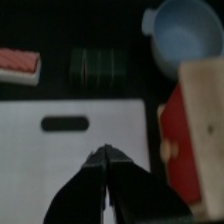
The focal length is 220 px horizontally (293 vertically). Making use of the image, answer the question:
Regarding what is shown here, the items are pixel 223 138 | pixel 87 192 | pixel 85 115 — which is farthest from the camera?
pixel 85 115

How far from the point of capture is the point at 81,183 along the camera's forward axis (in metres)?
0.093

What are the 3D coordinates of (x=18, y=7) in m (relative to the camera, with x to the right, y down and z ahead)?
(-0.182, -0.153, 0.428)

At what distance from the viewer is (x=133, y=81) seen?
0.394 m

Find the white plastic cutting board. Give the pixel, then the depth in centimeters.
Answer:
(40, 190), 32.2 centimeters

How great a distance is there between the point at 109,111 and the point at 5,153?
0.581 feet

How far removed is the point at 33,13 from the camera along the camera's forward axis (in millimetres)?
426

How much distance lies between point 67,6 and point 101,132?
0.682ft

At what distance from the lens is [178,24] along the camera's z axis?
0.428m

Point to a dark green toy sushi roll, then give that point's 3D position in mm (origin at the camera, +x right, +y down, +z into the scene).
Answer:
(97, 63), at (-25, -60, 369)

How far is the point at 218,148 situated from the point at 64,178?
211 mm

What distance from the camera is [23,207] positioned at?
31.3 cm

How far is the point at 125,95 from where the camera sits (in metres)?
0.385

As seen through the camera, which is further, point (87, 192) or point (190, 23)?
point (190, 23)

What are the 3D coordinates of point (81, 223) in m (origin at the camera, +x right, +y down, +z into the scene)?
(-0.010, 0.027, 0.070)

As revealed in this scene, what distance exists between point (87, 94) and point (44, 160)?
110mm

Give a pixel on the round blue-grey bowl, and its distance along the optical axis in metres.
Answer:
[189, 30], 0.430 metres

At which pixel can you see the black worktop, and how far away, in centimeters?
(54, 13), 43.0 centimeters

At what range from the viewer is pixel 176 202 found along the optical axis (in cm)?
7.9

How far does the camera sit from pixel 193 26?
42.7cm
